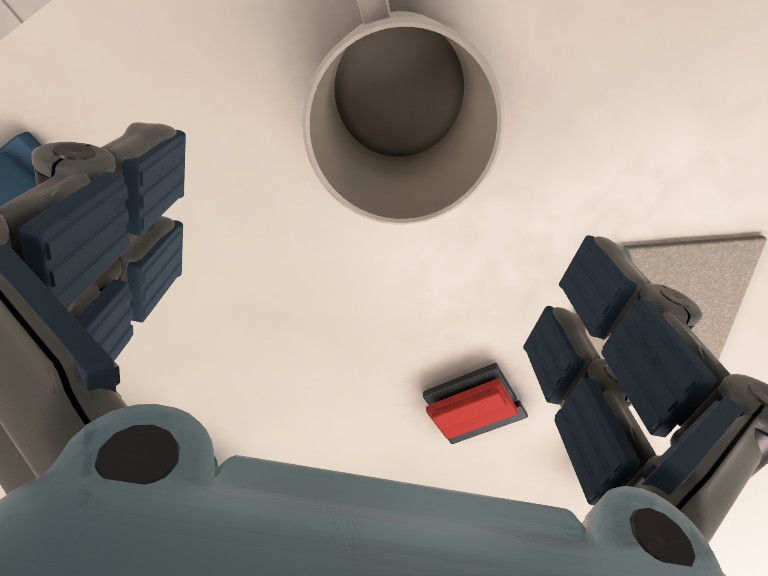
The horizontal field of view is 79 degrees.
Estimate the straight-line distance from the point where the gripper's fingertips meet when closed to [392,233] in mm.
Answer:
176

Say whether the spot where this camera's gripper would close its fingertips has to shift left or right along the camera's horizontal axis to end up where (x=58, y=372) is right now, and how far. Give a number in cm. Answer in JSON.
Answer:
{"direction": "left", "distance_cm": 3.8}

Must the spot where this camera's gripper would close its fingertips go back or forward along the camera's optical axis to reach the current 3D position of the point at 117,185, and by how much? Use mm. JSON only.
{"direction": "back", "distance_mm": 52}

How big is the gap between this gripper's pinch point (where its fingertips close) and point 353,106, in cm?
15.5

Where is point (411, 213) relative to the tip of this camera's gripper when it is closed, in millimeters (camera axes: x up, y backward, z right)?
(24, -71, 15)

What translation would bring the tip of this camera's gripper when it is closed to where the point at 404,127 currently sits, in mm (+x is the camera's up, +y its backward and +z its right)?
(85, -128, 14)

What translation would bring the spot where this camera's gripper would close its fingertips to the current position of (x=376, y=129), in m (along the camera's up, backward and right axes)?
(0.084, -0.129, -0.003)

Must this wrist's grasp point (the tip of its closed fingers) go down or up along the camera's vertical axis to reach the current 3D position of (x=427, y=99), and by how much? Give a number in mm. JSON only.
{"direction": "up", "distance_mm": 98}

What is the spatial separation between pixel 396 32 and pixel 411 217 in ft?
0.360

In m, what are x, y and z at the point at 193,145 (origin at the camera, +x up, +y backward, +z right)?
(0.089, -0.290, -0.119)

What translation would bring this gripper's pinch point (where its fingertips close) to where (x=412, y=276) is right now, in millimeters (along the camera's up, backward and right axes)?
(-3, -193, 23)

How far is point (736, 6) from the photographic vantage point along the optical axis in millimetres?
247

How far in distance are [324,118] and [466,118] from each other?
0.078 metres

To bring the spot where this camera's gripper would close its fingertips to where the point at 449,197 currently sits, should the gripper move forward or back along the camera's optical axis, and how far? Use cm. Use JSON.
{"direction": "forward", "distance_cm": 6.9}

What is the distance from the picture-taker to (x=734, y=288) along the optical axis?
33.7cm

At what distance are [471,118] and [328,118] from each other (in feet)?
0.244

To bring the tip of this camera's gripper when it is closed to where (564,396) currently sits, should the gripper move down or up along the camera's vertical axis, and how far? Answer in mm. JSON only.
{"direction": "down", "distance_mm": 45}

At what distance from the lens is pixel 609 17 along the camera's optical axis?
0.821 feet

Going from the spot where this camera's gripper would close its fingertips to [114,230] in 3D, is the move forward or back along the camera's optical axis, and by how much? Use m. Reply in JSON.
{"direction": "back", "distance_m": 0.050}

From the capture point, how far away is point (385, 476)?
1.550 feet
